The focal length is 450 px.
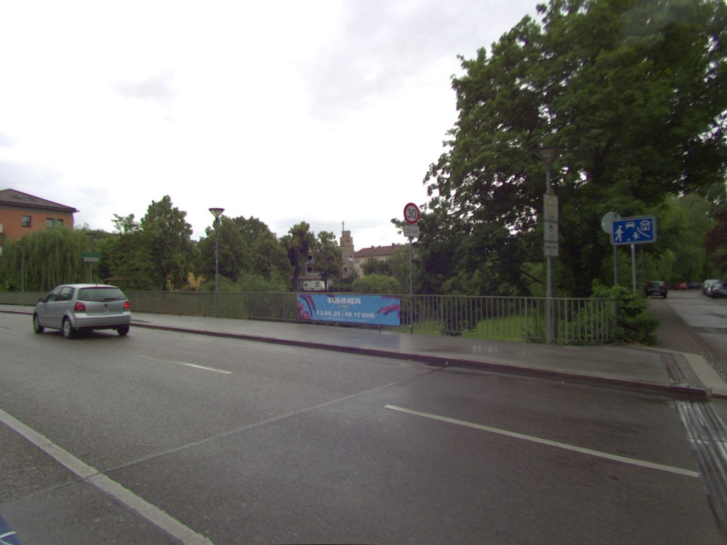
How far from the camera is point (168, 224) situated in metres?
60.0

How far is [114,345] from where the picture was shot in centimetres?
1056

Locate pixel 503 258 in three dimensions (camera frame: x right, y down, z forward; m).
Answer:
(6.04, -0.59, 20.31)

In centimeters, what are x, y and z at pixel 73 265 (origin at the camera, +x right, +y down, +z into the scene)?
(-2993, -64, 4464)

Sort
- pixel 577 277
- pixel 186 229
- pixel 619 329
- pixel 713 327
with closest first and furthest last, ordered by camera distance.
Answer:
1. pixel 619 329
2. pixel 713 327
3. pixel 577 277
4. pixel 186 229

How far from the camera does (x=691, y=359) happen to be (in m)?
8.47

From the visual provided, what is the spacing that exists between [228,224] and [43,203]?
24.4 m

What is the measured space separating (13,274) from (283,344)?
45.2 metres

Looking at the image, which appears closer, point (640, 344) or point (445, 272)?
point (640, 344)

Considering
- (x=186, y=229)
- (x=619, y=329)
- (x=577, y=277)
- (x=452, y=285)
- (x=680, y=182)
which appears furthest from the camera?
(x=186, y=229)

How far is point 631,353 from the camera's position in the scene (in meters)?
9.11

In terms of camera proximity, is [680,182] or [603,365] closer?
[603,365]

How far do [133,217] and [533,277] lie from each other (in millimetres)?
47031

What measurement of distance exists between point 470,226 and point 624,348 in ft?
35.7

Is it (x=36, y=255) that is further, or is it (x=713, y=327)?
(x=36, y=255)

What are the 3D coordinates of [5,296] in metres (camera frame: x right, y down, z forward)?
(-28.96, 1.91, 34.53)

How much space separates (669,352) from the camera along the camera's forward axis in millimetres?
9256

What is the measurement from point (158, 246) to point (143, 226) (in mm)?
3839

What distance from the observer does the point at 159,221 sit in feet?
189

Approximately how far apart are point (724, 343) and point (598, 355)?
3.82 meters

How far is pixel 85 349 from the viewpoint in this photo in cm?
1027

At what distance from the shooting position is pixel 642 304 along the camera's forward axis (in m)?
10.6

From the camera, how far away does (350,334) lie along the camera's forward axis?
1188 cm
